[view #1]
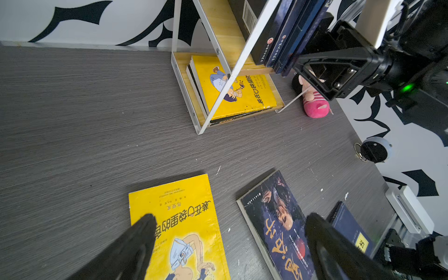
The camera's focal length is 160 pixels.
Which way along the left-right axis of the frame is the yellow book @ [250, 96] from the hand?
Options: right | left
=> right
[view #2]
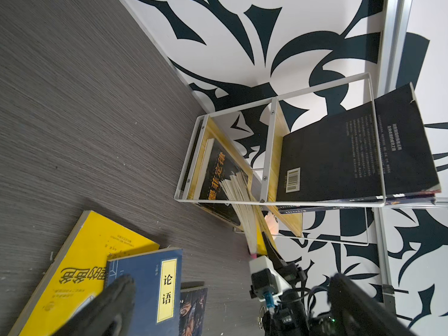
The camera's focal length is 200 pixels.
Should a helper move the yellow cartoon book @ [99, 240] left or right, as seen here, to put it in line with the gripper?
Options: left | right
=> right
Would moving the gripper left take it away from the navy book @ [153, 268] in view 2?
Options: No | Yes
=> No
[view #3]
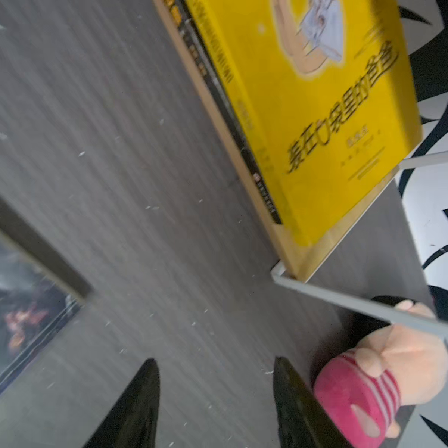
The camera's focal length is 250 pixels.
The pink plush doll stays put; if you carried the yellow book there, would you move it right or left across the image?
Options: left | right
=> right
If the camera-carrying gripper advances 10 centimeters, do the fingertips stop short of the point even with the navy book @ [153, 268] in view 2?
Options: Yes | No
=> Yes
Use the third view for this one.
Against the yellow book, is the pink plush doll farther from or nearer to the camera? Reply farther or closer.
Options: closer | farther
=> farther
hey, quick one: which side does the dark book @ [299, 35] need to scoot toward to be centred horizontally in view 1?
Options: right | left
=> left
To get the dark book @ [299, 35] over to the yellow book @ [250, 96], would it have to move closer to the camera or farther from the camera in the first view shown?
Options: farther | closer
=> farther
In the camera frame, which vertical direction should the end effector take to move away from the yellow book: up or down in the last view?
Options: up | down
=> down
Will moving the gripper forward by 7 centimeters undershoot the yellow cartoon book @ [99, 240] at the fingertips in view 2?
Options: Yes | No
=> Yes
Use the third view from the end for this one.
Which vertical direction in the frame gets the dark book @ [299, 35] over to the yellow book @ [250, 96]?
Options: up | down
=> down
